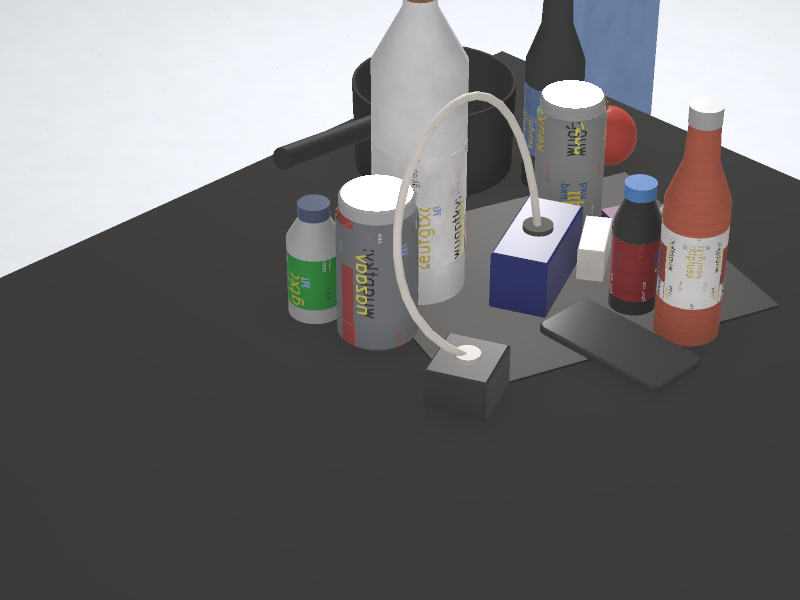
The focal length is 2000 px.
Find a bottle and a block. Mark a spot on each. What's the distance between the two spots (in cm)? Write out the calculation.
Bottle: pixel (635, 248), depth ~ 182.0 cm
Block: pixel (594, 248), depth ~ 189.3 cm
Difference in the image plane ~ 3.0 cm
Depth difference = 189.3 - 182.0 = 7.3 cm
Total distance = sqrt(difference in the image plane**2 + depth difference**2) = sqrt(3.0**2 + 7.3**2) = 7.9 cm
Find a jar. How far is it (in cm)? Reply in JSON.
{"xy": [372, 263], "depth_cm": 175.2}
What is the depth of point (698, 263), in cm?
176.8
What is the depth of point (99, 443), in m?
1.699
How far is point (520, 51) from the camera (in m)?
4.198
